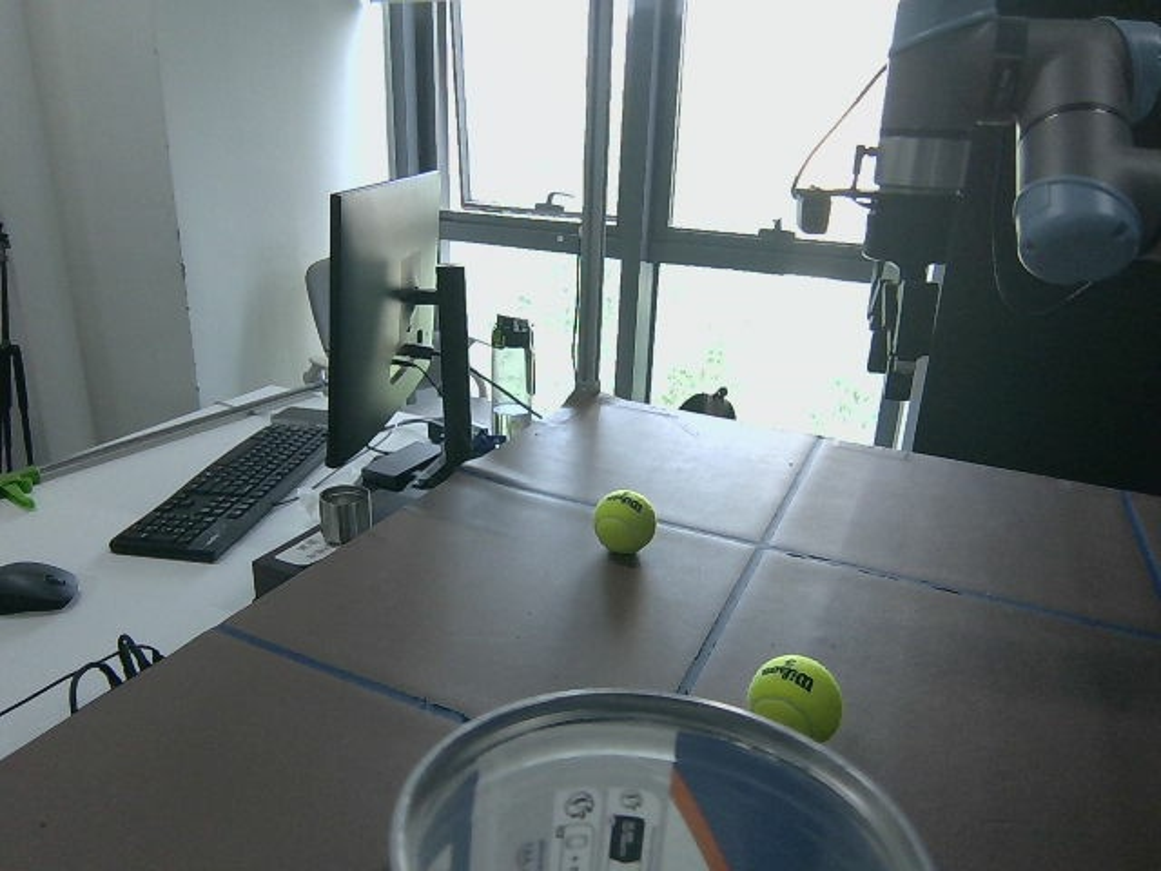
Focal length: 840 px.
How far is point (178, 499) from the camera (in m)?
1.17
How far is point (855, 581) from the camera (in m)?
0.87
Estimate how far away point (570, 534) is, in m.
0.94
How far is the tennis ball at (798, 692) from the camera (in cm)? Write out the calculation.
Real size: about 6.5 cm
Opposite edges: (755, 673), (841, 711)
Size in pixels = sqrt((841 - 755)^2 + (711 - 673)^2) = 94 px
Distance from the camera = focal length * real size / size in pixels = 840 * 6.5 / 94 = 58.1 cm
